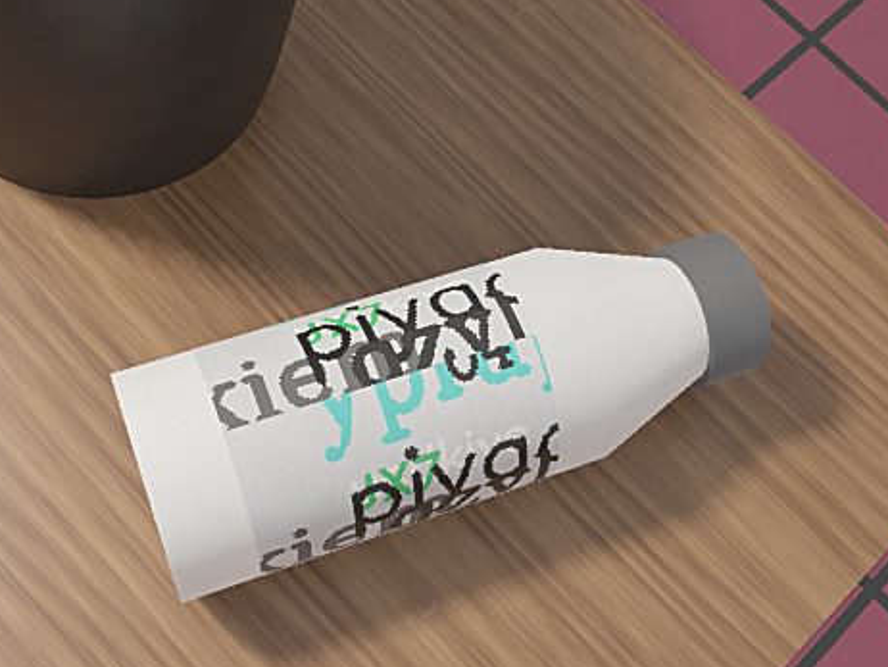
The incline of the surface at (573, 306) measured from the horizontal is 5°.
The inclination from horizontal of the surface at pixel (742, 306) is 23°.
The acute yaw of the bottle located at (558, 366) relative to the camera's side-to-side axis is 21°.
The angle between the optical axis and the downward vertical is 23°.
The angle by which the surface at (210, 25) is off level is 87°.
